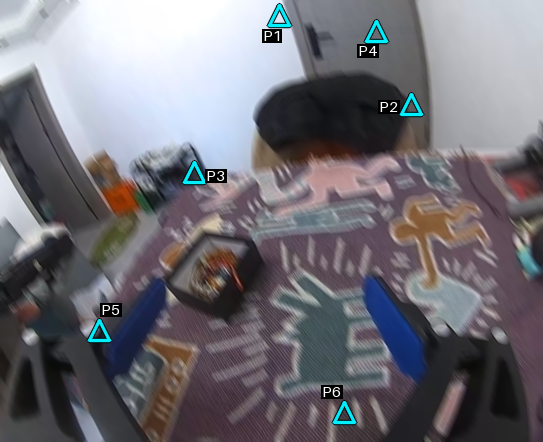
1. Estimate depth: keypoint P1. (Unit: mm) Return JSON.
{"result_mm": 1206}
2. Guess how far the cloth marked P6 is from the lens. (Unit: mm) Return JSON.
{"result_mm": 199}
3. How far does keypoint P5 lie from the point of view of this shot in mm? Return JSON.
{"result_mm": 65}
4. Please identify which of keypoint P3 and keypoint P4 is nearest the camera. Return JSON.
{"result": "keypoint P4"}
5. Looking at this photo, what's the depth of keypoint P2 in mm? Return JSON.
{"result_mm": 1464}
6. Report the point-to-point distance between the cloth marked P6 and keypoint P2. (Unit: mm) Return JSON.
{"result_mm": 1912}
